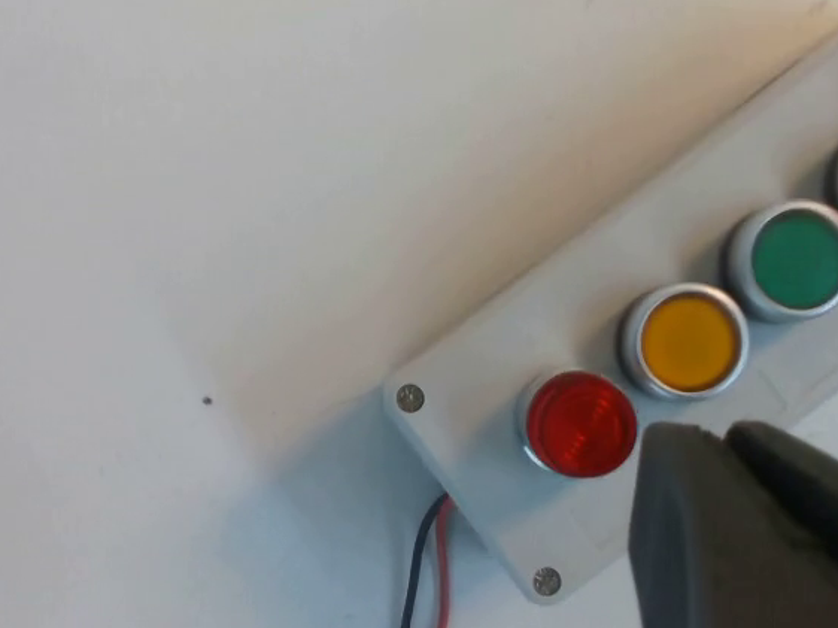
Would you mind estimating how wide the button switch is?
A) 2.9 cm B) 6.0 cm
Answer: A
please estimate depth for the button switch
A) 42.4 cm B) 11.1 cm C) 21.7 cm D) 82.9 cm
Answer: C
